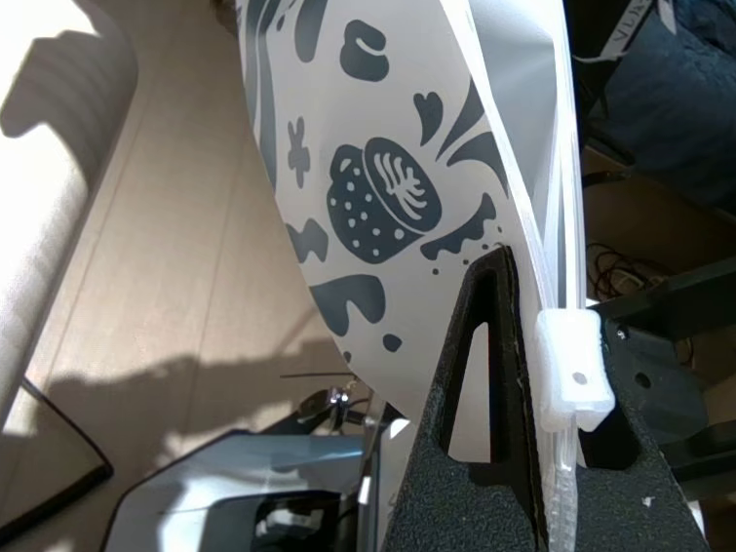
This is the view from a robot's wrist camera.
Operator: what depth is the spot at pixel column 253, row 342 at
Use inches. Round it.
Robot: 46
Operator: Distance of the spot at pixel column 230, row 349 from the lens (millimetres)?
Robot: 1151
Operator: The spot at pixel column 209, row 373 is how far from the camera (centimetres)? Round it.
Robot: 110
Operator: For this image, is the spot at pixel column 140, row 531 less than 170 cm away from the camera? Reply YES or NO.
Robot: YES
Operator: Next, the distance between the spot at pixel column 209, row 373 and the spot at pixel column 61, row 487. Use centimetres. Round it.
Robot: 27
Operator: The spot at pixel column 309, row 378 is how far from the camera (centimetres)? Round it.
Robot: 119
